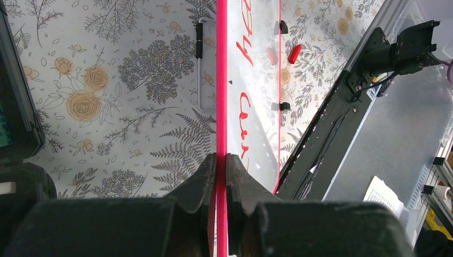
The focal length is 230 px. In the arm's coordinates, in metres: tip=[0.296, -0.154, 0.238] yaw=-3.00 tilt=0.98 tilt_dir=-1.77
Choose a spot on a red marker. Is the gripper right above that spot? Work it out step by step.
Red marker: at (296, 50)
Going straight down, the gripper lands at: (160, 145)
Gap right in the picture: about 0.265 m
Gap up in the picture: about 0.189 m
Picture right, in the arm's axes = (cos(yaw), sin(yaw)) = (cos(-3.00), sin(-3.00)) = (-0.990, -0.141)
Picture up, in the arm's axes = (-sin(yaw), cos(yaw)) = (0.141, -0.990)
Move = gap right * picture right + gap up * picture up = 0.265 * (-0.990, -0.141) + 0.189 * (0.141, -0.990) = (-0.236, -0.224) m
Goal = tip + move = (0.296, -0.154) + (-0.236, -0.224) = (0.060, -0.378) m
Length of the move = sqrt((-0.236)^2 + (-0.224)^2) = 0.325 m
Lined up (within 0.02 m)? 0.325 >= 0.02, so no
